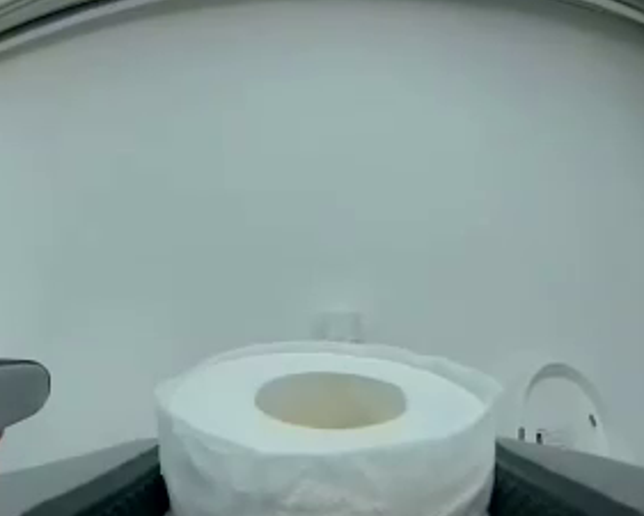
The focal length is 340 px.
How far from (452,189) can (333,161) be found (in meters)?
0.409

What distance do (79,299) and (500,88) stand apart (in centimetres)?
176.0

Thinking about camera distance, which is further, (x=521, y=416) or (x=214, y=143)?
(x=214, y=143)

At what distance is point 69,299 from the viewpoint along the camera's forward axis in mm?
1045

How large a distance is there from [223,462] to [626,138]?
5.992 feet

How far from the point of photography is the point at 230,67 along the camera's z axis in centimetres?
125.9

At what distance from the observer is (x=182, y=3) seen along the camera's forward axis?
1.387 meters

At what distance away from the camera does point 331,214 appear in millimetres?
1086

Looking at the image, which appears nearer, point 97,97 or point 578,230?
point 578,230

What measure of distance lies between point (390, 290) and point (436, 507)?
975 mm

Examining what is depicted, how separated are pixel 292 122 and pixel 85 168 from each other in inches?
31.96

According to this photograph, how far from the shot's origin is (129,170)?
1.153 meters

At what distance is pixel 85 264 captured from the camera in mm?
1071

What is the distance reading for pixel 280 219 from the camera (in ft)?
3.561

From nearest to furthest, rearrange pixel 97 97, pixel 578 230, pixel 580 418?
1. pixel 580 418
2. pixel 578 230
3. pixel 97 97

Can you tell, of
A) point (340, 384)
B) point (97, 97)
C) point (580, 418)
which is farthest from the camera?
point (97, 97)

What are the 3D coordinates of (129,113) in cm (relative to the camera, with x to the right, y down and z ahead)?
(-76.3, -57.7, 122.1)

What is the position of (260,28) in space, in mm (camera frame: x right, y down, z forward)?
(-264, -978, 1315)

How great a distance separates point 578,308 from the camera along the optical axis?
3.265 ft

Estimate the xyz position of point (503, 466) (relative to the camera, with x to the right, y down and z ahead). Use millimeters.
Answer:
(46, 53, 74)

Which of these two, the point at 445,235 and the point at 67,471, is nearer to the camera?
the point at 67,471

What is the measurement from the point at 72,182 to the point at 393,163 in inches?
47.19

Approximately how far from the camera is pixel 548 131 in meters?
1.167
